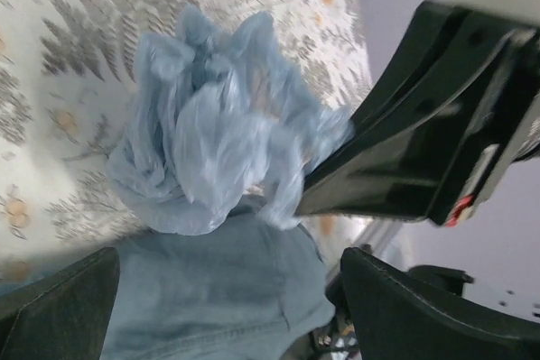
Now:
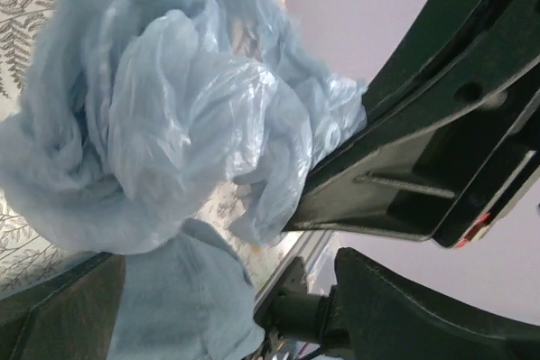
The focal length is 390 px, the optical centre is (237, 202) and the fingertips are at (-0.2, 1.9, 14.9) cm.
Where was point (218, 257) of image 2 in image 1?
[292, 231]
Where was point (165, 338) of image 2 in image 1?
[247, 297]
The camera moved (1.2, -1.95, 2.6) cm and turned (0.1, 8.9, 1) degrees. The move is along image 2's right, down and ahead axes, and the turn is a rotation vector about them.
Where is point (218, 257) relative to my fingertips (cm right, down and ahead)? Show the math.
Same point in image 1: (292, 231)
Lens distortion: small
Corrected for the turn = (292, 231) rotated by (-0.1, -8.9, -1) degrees = (232, 231)
Shift in y = 231 - 257 = -26 px
Pixels from centre = 231 - 202 = 29 px
Depth = (focal length · move down - pixels from centre · move ahead) / shift = (390 · (-1.95) - 29 · 2.6) / (-26) = (-760.5 - 75.4) / (-26) = -835.9 / (-26) = 32.1 cm
Right of the camera = (x - centre x) · depth / focal length = (218 - 237) · 32.1 / 390 = -1.6 cm
Down from the camera = (y - centre y) · depth / focal length = (257 - 202) · 32.1 / 390 = 4.5 cm
From the fingertips = (right, down, depth) - fingertips = (-1.6, 4.5, 32.1) - (-0.2, 1.9, 14.9) = (-1.4, 2.6, 17.2) cm
If I closed now, would that point be between the fingertips? no
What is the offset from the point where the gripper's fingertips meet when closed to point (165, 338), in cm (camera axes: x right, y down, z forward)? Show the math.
Same point in image 1: (247, 297)
Lens distortion: small
Corrected for the turn = (247, 297) rotated by (-0.1, -8.9, -1) degrees = (188, 299)
Shift in y = 299 - 338 = -39 px
Pixels from centre = 299 - 202 = 97 px
Depth = (focal length · move down - pixels from centre · move ahead) / shift = (390 · (-1.95) - 97 · 2.6) / (-39) = (-760.5 - 252.2) / (-39) = -1012.7 / (-39) = 26.0 cm
Right of the camera = (x - centre x) · depth / focal length = (165 - 237) · 26.0 / 390 = -4.8 cm
Down from the camera = (y - centre y) · depth / focal length = (338 - 202) · 26.0 / 390 = 9.1 cm
From the fingertips = (right, down, depth) - fingertips = (-4.8, 9.1, 26.0) - (-0.2, 1.9, 14.9) = (-4.6, 7.2, 11.1) cm
If I closed now, would that point be between the fingertips? no
